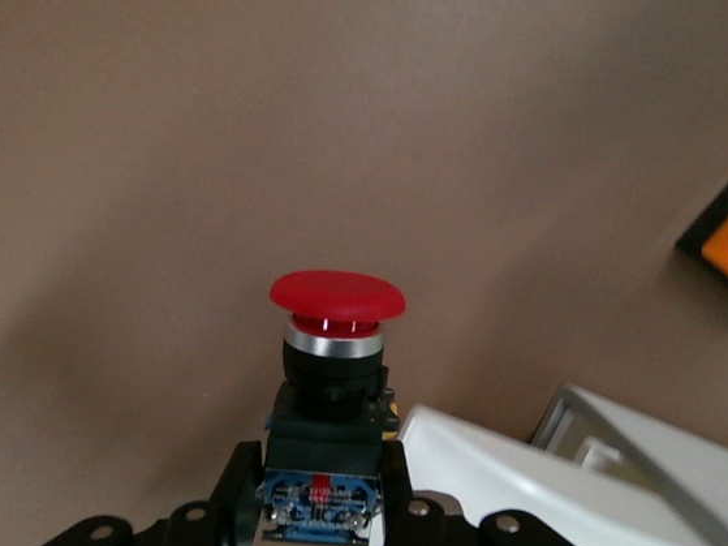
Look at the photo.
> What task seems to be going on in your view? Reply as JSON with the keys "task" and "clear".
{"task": "no task is clearly under way", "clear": false}
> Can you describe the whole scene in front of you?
I see a red mushroom-shaped push button on a black body with a silver ring, with black bracket-like parts around its base. Behind it is a plain brownish surface, with a white object and a grey frame at the lower right. Part of an orange and black object shows at the right edge.
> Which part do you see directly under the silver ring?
A black cylindrical part is directly under the silver ring.
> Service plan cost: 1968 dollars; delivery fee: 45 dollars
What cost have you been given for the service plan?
1968 dollars
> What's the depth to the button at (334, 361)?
About 14.0 centimeters.
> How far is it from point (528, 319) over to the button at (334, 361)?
About 30.2 centimeters.
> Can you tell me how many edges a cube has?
A cube has 12 edges.
